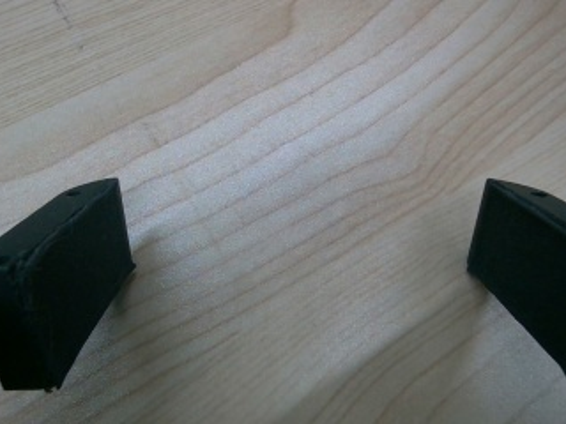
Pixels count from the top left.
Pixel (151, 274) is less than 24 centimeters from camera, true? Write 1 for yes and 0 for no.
1
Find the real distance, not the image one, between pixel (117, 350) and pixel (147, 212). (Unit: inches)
1.4 inches
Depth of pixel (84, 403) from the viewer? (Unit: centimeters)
8.8 centimeters
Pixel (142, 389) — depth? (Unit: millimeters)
90 millimeters
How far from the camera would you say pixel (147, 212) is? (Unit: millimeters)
107 millimeters
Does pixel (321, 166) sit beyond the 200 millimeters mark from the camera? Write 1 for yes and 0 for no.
0
